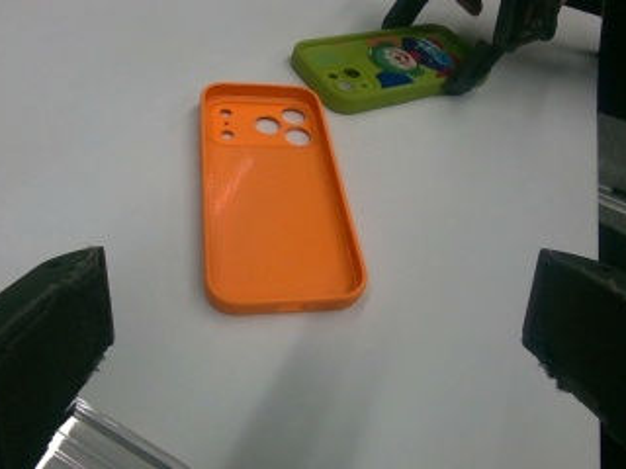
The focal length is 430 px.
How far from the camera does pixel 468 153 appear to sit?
11.48 inches

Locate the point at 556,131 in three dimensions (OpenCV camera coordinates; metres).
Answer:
(0.180, -0.076, 0.328)

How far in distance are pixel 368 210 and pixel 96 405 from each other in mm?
163

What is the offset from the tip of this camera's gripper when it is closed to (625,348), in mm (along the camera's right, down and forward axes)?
(49, 11, -42)

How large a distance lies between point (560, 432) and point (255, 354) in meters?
0.133

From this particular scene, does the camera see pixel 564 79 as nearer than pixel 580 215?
No

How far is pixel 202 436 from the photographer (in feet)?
0.509

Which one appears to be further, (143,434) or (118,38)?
(118,38)

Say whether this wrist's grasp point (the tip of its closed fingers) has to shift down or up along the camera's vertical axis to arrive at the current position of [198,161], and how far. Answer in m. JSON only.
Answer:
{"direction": "up", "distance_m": 0.050}

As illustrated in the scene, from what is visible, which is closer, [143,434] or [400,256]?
[143,434]

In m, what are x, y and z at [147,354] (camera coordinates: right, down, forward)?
(-0.068, 0.049, 0.169)

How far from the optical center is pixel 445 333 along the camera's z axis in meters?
0.205

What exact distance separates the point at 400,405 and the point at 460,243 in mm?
102

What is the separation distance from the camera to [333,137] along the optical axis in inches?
10.84

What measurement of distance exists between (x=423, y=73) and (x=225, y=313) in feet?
0.785

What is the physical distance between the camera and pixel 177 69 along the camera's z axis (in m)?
0.288

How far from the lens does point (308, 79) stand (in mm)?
302

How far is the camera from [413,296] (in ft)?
0.700

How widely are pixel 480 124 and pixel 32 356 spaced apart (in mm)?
318

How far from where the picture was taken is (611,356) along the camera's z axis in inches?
2.91

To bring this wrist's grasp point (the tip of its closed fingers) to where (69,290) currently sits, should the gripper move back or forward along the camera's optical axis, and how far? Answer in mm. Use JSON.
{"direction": "back", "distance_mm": 44}

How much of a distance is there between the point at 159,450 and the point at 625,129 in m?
2.246

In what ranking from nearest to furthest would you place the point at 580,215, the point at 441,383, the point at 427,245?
the point at 441,383 < the point at 427,245 < the point at 580,215

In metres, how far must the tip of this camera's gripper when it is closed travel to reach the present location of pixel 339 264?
0.100

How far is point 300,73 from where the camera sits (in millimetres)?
308

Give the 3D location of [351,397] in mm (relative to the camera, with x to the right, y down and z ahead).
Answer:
(15, 67, 176)

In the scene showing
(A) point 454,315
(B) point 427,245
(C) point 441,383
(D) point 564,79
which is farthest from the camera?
(D) point 564,79
